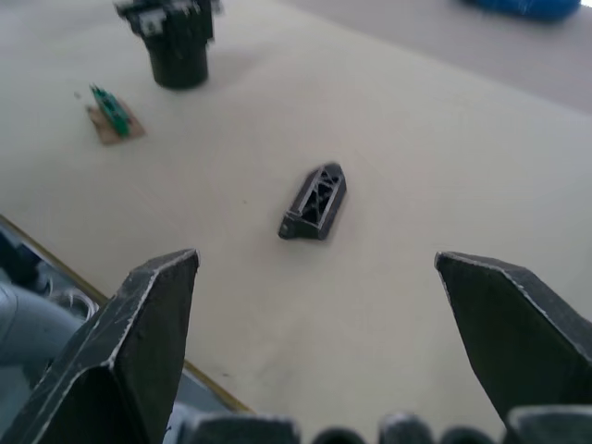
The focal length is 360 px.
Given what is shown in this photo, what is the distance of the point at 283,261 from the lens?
21.3 centimetres

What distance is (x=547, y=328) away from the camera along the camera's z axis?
0.063m

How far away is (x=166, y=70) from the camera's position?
0.304 m

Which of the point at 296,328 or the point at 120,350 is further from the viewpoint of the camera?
the point at 296,328

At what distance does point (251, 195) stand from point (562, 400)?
0.203m

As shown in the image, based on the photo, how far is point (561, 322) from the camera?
62 millimetres

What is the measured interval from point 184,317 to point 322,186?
6.42 inches

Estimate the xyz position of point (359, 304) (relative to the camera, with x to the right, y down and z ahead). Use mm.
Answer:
(34, 47, 198)

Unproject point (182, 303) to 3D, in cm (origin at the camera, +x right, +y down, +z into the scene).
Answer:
(-2.7, 2.0, 8.7)

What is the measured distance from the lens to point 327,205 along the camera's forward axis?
0.749ft

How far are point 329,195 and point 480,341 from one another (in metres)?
0.158

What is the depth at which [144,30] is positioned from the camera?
27.1cm

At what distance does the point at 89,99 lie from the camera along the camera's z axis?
0.961 feet

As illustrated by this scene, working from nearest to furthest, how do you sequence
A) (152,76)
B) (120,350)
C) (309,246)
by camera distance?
1. (120,350)
2. (309,246)
3. (152,76)

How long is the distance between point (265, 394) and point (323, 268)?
0.075 m

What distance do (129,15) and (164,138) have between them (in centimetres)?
9.4

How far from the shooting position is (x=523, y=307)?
0.068 m

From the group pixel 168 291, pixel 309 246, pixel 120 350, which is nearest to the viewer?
pixel 120 350

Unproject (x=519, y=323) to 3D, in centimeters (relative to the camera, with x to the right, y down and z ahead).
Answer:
(4.3, 2.0, 6.9)

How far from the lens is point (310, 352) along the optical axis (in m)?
0.180

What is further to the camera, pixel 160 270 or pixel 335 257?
pixel 335 257

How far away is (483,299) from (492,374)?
0.053 ft

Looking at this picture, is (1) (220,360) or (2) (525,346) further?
(1) (220,360)
